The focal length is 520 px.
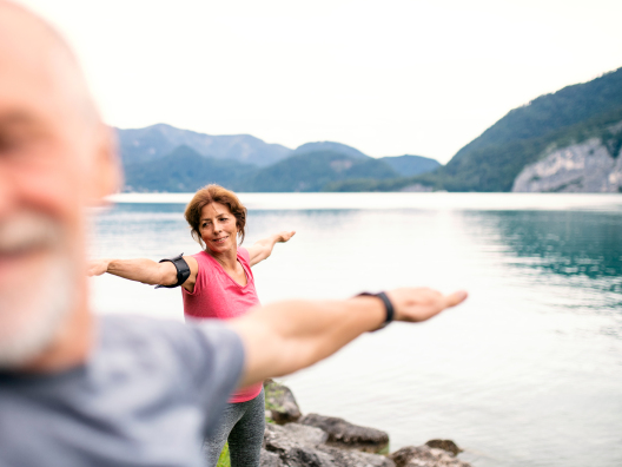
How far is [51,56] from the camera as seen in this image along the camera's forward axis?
97cm

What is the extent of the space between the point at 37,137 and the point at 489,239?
2055 inches

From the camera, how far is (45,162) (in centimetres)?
93

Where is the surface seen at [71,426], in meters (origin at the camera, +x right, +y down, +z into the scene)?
(-0.43, 0.35, 0.94)

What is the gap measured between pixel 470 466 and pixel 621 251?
36.6 metres

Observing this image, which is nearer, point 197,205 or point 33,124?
point 33,124

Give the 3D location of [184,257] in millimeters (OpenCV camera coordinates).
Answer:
(-1175, 224, 4823)

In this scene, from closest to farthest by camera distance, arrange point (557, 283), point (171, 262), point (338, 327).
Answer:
point (338, 327)
point (171, 262)
point (557, 283)

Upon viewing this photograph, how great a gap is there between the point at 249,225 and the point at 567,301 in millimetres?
48061

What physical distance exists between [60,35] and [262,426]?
4.42 meters

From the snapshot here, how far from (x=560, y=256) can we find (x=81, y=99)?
1613 inches

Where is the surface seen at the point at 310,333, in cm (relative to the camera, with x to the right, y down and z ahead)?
(0, 31, 162)

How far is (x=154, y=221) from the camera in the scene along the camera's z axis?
77.8m

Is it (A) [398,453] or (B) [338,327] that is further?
(A) [398,453]

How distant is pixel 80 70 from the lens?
1.05 m

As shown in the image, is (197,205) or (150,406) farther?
(197,205)

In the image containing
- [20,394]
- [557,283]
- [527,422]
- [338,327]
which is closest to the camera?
[20,394]

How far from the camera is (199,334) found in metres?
1.25

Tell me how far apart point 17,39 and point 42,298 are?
0.46m

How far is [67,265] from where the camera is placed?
0.98m

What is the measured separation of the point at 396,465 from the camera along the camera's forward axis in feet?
29.4

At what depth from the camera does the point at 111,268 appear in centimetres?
445

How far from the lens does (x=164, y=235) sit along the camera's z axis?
179 ft
